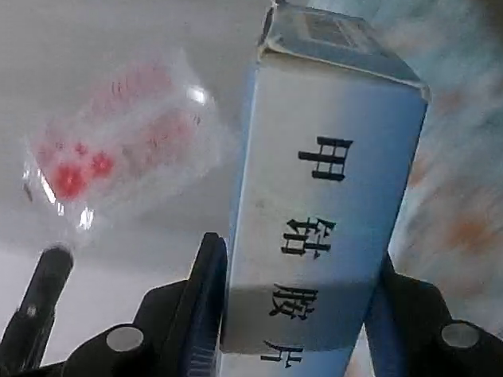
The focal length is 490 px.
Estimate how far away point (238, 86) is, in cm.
137.2
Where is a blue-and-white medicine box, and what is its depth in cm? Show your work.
Location: (317, 231)
Endpoints: (229, 236), (379, 273)
Size in the image = √((379 − 229)² + (273 − 236)²) = 154 px
Actual size ≈ 3.1 cm
Distance from the camera = focal length × actual size / size in the image = 490 × 3.1 / 154 = 9.9 cm
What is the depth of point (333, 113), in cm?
8.1
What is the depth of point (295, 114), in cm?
8.1
